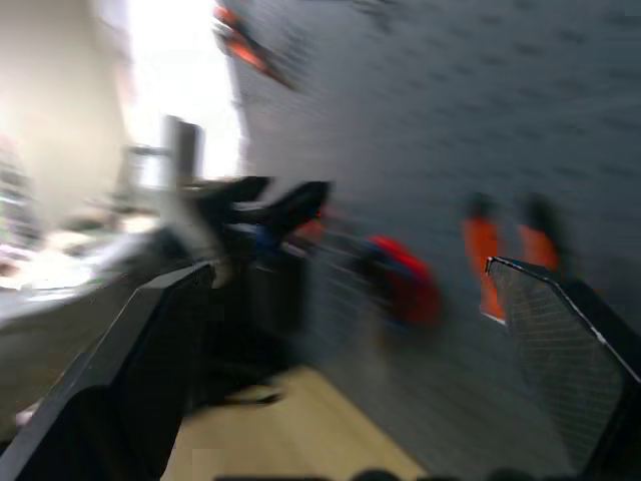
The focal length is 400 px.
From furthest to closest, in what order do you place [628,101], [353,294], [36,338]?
[353,294] → [36,338] → [628,101]

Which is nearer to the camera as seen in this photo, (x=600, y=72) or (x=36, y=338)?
(x=600, y=72)

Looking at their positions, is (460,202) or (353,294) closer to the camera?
(460,202)

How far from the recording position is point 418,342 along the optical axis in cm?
36.5

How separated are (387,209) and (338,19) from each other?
0.171 metres

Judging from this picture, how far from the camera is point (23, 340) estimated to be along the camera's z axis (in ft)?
0.680

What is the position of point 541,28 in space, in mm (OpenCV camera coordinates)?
(117, -111, 200)

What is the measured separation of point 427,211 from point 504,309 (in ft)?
0.695

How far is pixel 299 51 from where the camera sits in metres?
0.410

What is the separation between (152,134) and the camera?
0.763 feet

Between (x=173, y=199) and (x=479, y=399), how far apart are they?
277mm

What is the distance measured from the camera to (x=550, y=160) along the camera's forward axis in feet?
0.699

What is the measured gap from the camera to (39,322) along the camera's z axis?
0.210 meters

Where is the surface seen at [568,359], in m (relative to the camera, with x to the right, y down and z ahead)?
(0.048, 0.022, 0.074)

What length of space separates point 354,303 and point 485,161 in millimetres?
239

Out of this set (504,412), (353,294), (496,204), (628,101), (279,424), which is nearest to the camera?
(628,101)

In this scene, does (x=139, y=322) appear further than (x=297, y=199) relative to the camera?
No

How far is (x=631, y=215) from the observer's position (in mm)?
187

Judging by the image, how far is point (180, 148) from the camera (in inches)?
9.40

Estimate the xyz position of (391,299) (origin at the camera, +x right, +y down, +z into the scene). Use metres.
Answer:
(0.073, 0.054, 0.380)

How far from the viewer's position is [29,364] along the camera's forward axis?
210mm

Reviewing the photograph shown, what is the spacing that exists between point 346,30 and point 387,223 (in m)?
0.170

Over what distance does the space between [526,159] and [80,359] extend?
23.5 cm
